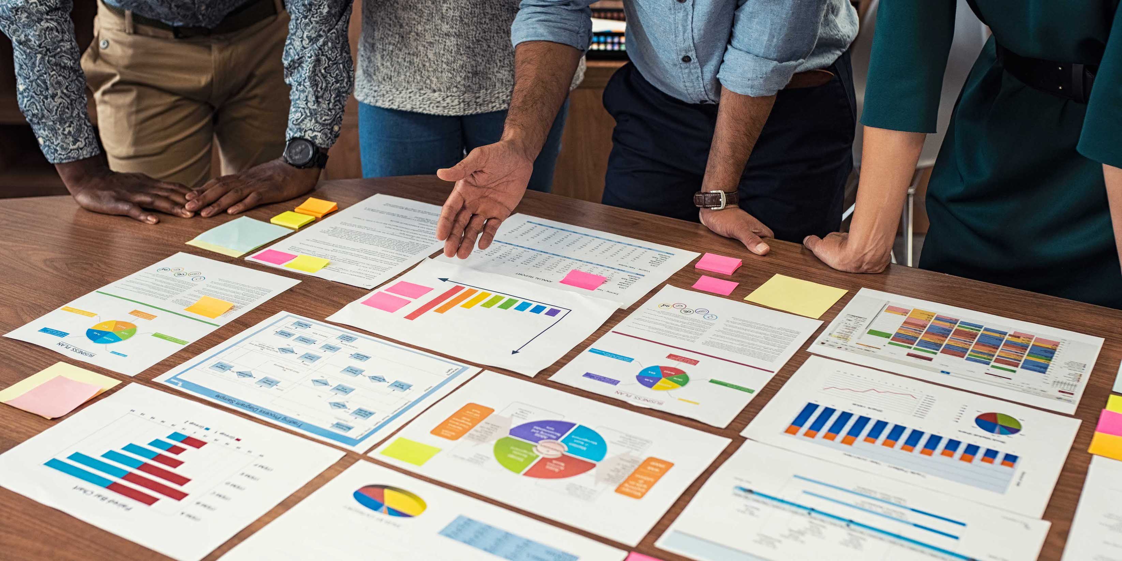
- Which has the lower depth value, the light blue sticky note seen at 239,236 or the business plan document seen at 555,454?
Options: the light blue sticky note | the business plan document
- the business plan document
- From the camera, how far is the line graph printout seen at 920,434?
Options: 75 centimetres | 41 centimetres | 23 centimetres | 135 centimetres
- 135 centimetres
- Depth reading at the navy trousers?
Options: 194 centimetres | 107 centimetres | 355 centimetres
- 194 centimetres
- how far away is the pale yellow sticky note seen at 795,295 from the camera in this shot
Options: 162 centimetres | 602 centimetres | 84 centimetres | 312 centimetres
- 162 centimetres
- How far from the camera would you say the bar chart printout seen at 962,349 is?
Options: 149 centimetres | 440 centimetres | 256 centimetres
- 149 centimetres
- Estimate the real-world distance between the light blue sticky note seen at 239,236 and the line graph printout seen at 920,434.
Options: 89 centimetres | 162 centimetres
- 89 centimetres
